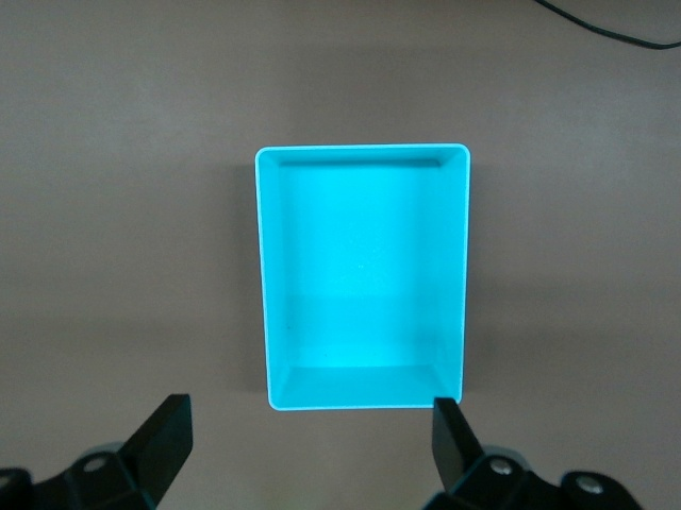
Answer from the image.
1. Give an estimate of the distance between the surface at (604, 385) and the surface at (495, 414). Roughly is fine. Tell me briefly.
Approximately 7 inches.
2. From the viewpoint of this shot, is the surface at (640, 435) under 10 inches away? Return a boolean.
False
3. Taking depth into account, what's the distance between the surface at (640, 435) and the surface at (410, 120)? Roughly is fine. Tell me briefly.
About 23 inches, straight-line.
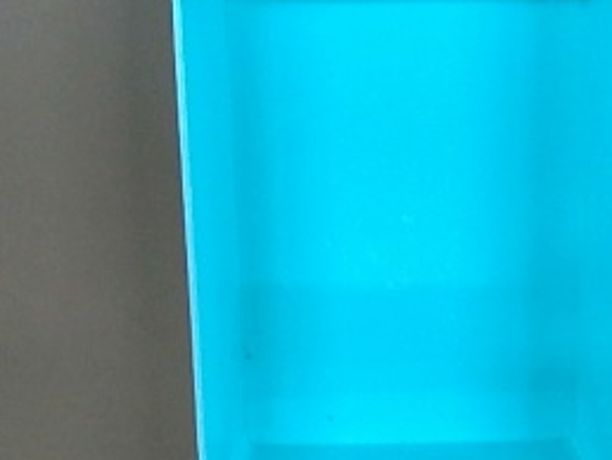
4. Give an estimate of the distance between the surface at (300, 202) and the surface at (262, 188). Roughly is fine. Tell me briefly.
Approximately 1 inch.
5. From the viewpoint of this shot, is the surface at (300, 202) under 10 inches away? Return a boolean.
False
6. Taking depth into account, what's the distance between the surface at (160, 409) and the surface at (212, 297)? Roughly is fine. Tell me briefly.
About 5 inches, straight-line.
